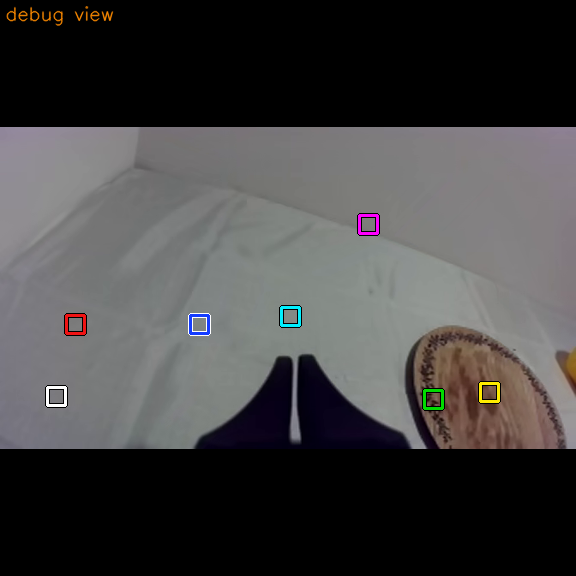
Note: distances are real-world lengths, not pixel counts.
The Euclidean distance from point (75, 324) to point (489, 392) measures 51 cm.
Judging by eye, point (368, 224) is 65 cm from the camera.
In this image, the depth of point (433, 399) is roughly 34 cm.
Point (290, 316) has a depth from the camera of 41 cm.
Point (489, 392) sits 36 cm from the camera.
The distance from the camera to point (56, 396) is 25 cm.
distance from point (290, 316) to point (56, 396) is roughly 29 cm
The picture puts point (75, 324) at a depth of 32 cm.
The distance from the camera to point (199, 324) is 37 cm.
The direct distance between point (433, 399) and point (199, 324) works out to 28 cm.
